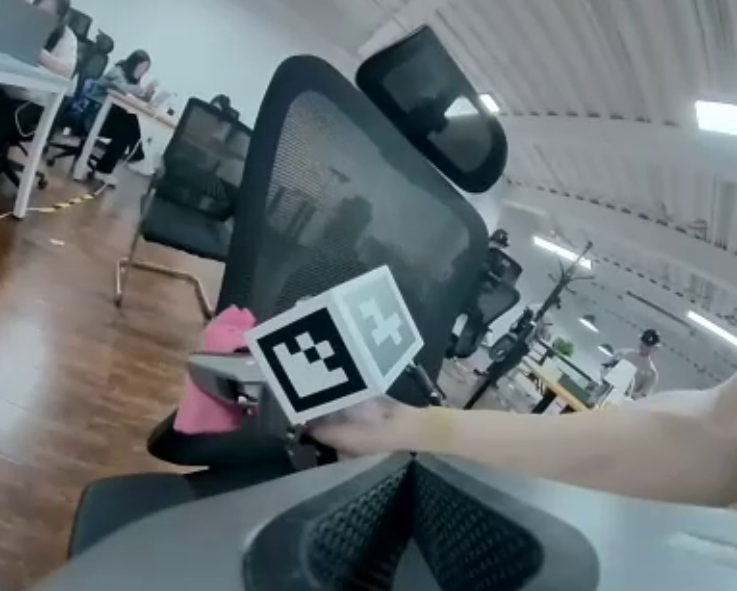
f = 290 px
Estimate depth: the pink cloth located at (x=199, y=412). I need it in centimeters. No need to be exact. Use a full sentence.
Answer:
Measured from the camera, the pink cloth located at (x=199, y=412) is 23 centimetres away.
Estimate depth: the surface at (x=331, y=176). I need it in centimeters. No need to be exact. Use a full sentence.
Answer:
Measured from the camera, the surface at (x=331, y=176) is 36 centimetres away.
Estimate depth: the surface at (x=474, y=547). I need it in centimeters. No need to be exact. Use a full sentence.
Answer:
Measured from the camera, the surface at (x=474, y=547) is 6 centimetres away.
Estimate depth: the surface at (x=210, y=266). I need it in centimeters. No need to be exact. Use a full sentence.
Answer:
Measured from the camera, the surface at (x=210, y=266) is 194 centimetres away.
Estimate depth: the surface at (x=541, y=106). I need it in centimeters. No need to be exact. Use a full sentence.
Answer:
Measured from the camera, the surface at (x=541, y=106) is 243 centimetres away.
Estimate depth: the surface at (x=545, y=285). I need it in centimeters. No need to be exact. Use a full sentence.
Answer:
Measured from the camera, the surface at (x=545, y=285) is 450 centimetres away.
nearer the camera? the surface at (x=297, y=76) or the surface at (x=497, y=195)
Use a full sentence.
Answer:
Between the surface at (x=297, y=76) and the surface at (x=497, y=195), the lens is nearest to the surface at (x=297, y=76).
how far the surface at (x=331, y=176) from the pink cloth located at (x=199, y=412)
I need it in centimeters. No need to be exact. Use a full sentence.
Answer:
The vector from the surface at (x=331, y=176) to the pink cloth located at (x=199, y=412) has a length of 30 centimetres.
